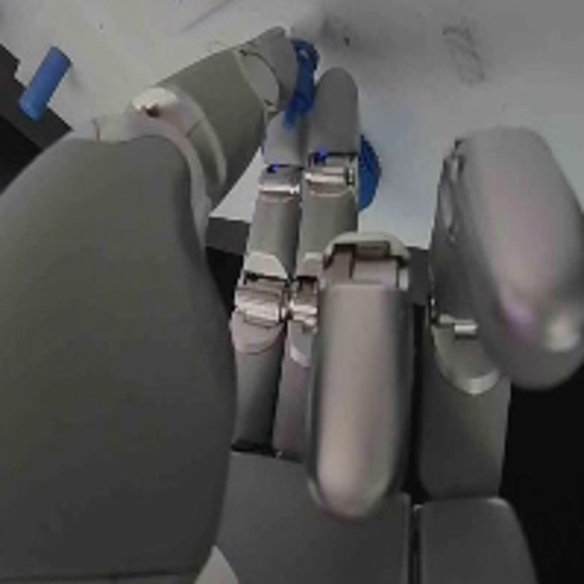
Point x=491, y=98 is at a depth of 118 millimetres.
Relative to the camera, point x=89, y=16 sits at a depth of 170 millimetres.
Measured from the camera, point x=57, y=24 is 175 millimetres away.
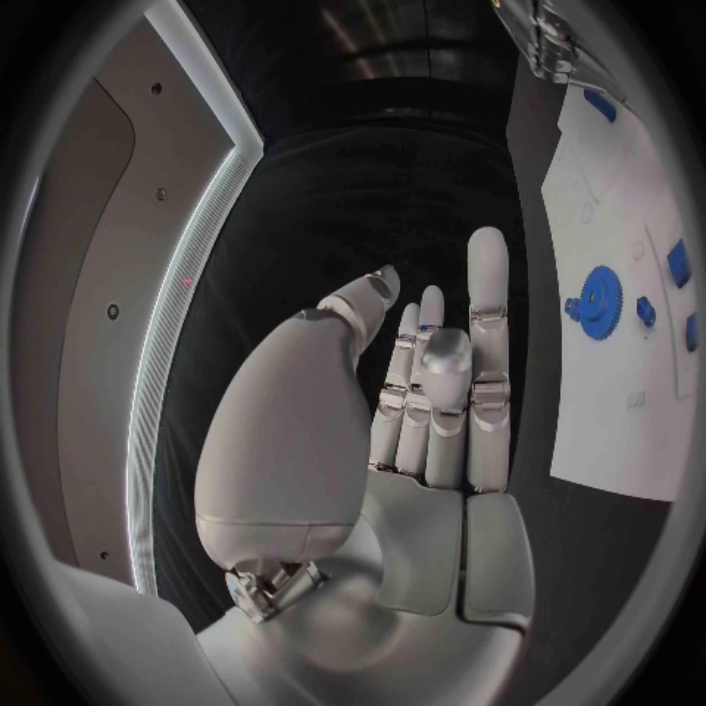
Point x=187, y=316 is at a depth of 977 millimetres.
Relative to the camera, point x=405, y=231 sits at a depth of 556 millimetres.
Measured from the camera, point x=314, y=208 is 733 millimetres away.
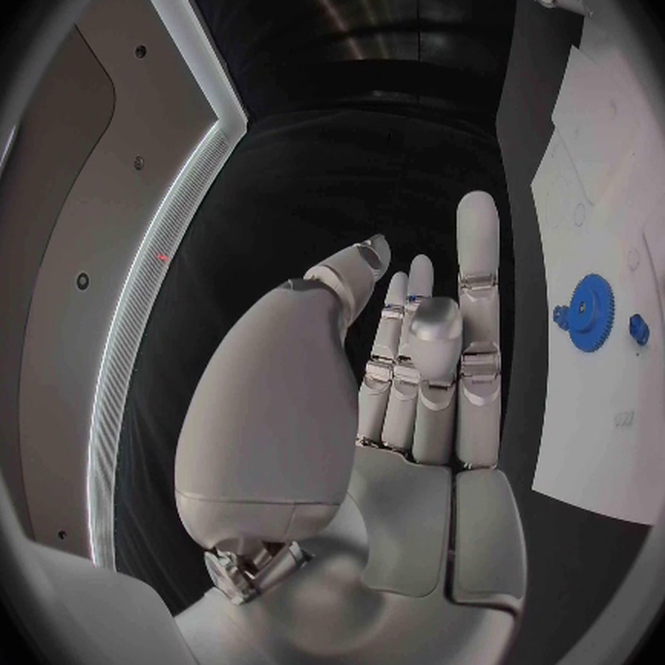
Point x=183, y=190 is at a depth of 997 millimetres.
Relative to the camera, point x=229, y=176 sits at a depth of 1032 millimetres.
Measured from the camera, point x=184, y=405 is 705 millimetres away.
